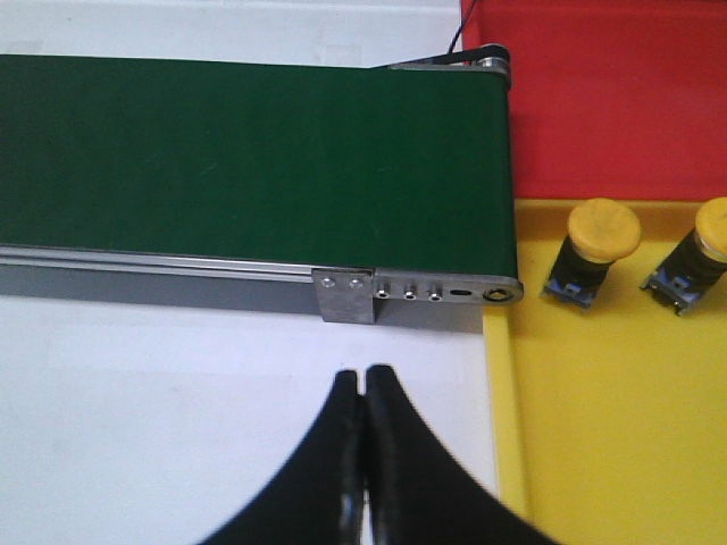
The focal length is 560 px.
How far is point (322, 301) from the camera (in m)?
0.337
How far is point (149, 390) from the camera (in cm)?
34.8
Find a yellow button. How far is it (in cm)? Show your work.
Pixel: (604, 227)
Opposite edges: (568, 229), (640, 229)
Size in pixels = 640 − 568 = 72 px
True size ≈ 3.7 cm
Distance = focal length × true size / size in pixels = 560 × 3.7 / 72 = 28.8 cm
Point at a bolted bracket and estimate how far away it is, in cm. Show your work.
Pixel: (344, 292)
Opposite edges: (317, 296), (372, 296)
Size in pixels = 372 − 317 = 55 px
True size ≈ 3.3 cm
Distance = focal length × true size / size in pixels = 560 × 3.3 / 55 = 33.6 cm
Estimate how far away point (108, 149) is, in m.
0.349
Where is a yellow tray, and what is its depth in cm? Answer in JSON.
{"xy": [609, 394], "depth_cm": 33.5}
